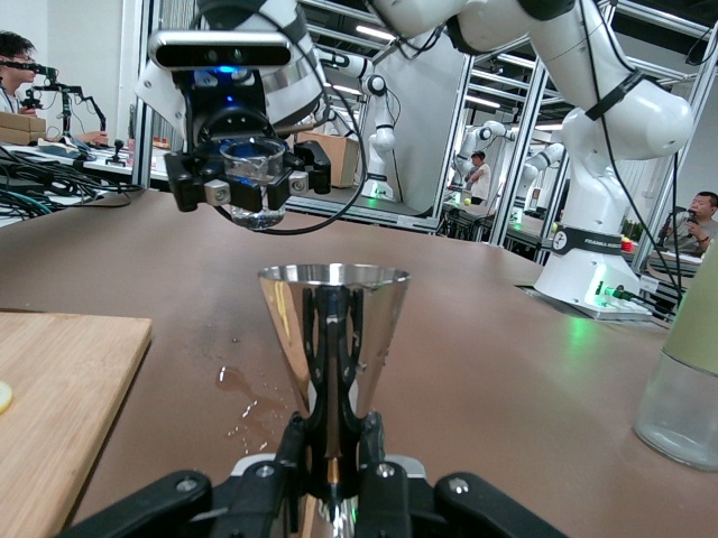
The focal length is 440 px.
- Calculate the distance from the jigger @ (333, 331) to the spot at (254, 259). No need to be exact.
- Looks like 0.66 m.
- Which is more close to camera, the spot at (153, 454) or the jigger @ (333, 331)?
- The jigger @ (333, 331) is nearer.
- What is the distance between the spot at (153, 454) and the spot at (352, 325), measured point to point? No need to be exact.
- Roughly 0.21 m in a straight line.
